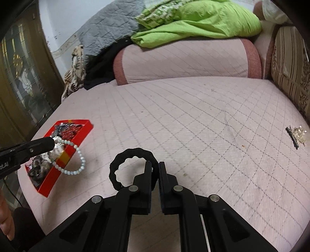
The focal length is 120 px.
### Work out how far the pink quilted bed near (194, 126) is from the camera's viewpoint. Tell me briefly.
Looks like 9.6 inches.

### Tell me if the point at (240, 55) is beyond 9 inches from the camera.
Yep.

### Tell me how far into the scene the red tray near (64, 154) sits, measured from the camera. Answer in a sentence.
That's 9.4 inches.

### how far is it the red tray near (64, 154) to the black scrunchie near (123, 156)
Tell me briefly.
8.7 inches

### What depth does the camera see the point at (93, 188) at? Answer in a sentence.
It's about 7.4 inches away.

### Which sits closer to the camera, the black scrunchie near (123, 156) or the point at (74, 158), in this frame? Answer in a sentence.
The closer one is the black scrunchie near (123, 156).

